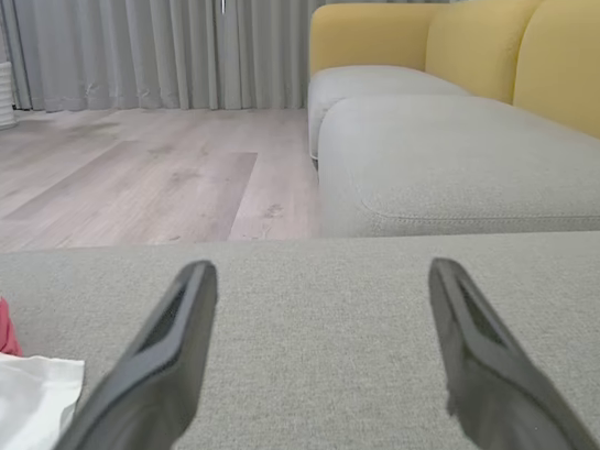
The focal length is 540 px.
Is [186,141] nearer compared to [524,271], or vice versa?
[524,271]

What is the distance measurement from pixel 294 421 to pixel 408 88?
1712 millimetres

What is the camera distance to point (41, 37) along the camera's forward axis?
142.68 inches

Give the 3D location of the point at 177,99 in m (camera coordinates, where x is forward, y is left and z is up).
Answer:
(3.780, 0.844, 0.871)

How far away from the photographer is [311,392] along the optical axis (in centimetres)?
28.6

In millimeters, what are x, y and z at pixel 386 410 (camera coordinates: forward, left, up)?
(271, -44, -95)

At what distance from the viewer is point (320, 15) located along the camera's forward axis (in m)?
2.84

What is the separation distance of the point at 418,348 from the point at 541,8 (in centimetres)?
156.4

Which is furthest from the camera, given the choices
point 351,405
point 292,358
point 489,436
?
point 292,358

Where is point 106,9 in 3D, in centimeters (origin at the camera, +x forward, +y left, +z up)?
(358.0, 126.9, 141.8)

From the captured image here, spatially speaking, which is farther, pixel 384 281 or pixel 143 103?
pixel 143 103

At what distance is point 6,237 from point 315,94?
1271 mm

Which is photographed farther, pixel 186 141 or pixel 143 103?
pixel 143 103

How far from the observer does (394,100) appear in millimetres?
1496

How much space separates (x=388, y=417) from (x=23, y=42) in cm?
408.0

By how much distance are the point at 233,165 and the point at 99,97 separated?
1961 millimetres

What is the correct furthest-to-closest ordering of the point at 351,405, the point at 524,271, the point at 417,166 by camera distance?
1. the point at 417,166
2. the point at 524,271
3. the point at 351,405

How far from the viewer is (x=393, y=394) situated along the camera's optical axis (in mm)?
281

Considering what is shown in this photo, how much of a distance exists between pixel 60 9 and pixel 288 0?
150.0 cm

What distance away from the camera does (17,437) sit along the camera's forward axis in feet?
0.84

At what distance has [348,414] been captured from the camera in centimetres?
27.1

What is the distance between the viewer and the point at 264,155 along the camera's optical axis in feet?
8.12

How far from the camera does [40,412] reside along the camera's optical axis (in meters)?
0.28
